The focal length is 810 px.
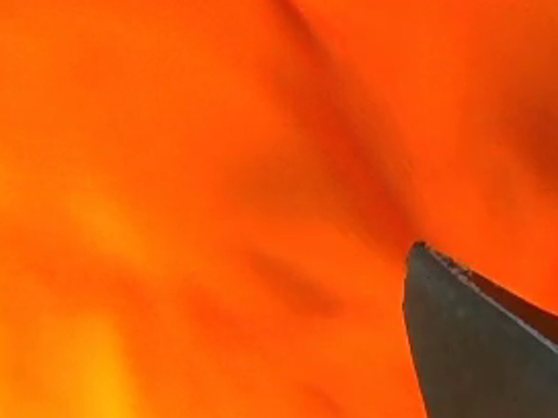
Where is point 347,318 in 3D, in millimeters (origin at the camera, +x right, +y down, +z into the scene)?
(15, 25, 187)

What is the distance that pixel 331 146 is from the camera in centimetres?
18.1

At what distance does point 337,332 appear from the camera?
18.7cm

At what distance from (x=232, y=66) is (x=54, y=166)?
0.161 feet

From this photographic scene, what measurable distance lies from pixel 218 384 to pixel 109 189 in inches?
2.05

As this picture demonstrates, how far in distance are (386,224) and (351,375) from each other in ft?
0.117

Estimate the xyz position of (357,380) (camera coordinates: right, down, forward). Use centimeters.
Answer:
(1.7, 3.9, 18.8)

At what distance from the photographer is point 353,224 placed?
0.600ft

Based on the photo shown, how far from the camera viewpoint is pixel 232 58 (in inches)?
7.16

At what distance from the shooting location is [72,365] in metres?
0.193

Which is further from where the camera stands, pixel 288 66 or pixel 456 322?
pixel 288 66

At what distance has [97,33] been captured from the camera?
18.2 cm

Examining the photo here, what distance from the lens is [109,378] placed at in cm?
19.1

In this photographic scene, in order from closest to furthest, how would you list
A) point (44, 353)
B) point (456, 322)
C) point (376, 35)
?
point (456, 322), point (376, 35), point (44, 353)

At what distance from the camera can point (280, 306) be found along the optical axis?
18.9 cm

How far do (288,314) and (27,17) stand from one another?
9.2 centimetres

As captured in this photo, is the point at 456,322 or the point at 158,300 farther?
the point at 158,300

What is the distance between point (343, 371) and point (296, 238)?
0.032 meters

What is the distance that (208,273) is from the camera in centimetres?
18.8

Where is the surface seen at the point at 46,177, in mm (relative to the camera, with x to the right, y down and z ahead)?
(-56, -8, 189)

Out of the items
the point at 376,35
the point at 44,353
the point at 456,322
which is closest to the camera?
the point at 456,322

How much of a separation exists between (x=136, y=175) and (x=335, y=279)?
52 mm

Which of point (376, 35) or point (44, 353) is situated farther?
point (44, 353)
